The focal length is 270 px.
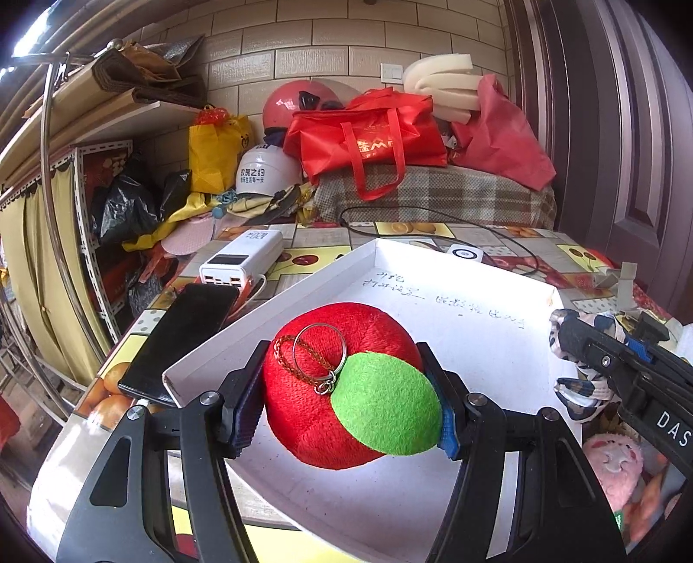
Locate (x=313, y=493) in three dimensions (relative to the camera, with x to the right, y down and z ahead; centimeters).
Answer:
(-1.6, 11.8, 11.5)

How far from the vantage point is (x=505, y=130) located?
54.1 centimetres

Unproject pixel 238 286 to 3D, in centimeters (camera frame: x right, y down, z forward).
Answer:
(-12.2, 0.4, 29.4)

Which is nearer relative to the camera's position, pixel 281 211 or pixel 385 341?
pixel 385 341

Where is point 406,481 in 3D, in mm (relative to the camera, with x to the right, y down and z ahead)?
(37, 115, 121)

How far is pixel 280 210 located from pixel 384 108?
1.253ft

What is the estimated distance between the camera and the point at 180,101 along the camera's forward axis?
0.532m

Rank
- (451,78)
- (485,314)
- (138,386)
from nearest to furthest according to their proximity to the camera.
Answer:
1. (138,386)
2. (485,314)
3. (451,78)

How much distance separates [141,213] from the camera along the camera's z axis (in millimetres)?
612

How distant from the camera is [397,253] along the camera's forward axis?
1.120 feet

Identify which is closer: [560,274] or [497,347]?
[497,347]

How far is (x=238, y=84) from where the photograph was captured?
2.421ft

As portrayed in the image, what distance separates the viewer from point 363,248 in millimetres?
330

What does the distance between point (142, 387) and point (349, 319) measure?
7.25 inches

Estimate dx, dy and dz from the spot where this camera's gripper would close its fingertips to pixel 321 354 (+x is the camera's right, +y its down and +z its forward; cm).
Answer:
(-0.7, -1.1, -4.5)

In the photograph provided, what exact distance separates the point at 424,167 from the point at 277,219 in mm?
412

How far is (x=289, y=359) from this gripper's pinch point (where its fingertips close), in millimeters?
49

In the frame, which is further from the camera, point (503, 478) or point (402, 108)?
point (402, 108)

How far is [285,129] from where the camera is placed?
0.646 m

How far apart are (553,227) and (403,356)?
2.999 feet

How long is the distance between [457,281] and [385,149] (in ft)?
1.327

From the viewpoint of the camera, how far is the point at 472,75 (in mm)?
515

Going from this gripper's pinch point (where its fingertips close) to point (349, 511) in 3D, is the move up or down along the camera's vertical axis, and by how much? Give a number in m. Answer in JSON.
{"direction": "down", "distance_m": 0.089}

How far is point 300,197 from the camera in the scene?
71.4cm

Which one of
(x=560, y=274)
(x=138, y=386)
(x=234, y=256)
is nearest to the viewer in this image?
(x=138, y=386)

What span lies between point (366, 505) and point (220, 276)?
282mm

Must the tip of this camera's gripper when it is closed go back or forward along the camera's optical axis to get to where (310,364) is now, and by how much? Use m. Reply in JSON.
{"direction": "back", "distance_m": 0.048}
